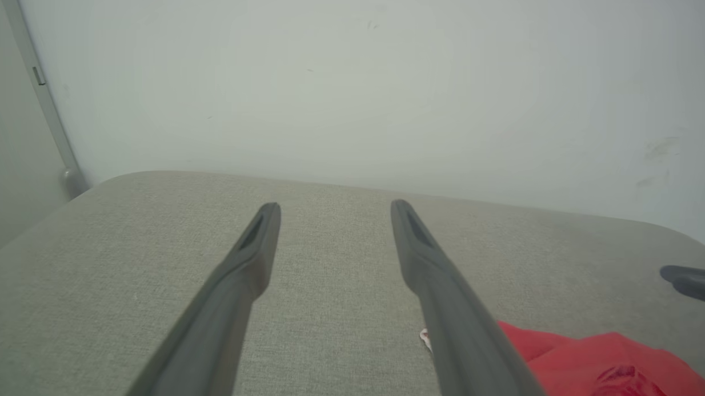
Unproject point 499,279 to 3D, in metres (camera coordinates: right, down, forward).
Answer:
(0.168, 0.094, 0.325)

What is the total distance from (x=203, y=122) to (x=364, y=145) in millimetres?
355

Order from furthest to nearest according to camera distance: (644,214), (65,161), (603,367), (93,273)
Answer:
(644,214) > (65,161) > (93,273) > (603,367)

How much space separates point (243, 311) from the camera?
0.070 m

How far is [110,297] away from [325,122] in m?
0.462

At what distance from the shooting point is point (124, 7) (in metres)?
0.478

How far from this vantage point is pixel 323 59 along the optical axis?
0.532 metres

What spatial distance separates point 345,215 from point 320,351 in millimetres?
200

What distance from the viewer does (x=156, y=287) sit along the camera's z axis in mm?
262

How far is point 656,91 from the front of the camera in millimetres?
572

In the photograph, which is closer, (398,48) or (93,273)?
(93,273)

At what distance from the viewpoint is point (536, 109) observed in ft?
1.938

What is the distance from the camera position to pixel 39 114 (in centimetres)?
54.2

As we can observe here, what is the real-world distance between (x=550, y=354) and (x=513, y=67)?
0.536 m

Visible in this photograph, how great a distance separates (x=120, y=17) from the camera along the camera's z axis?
1.600 feet

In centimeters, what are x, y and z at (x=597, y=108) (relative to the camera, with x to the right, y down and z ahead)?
(53.0, -19.5, 59.0)

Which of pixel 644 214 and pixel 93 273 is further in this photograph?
pixel 644 214
